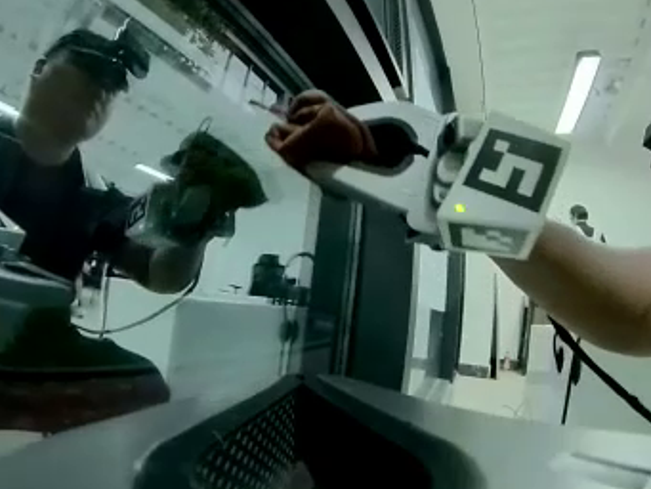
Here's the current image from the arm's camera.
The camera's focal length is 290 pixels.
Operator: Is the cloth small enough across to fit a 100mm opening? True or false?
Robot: true
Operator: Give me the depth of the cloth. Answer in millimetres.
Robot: In this image, the depth of the cloth is roughly 216mm.
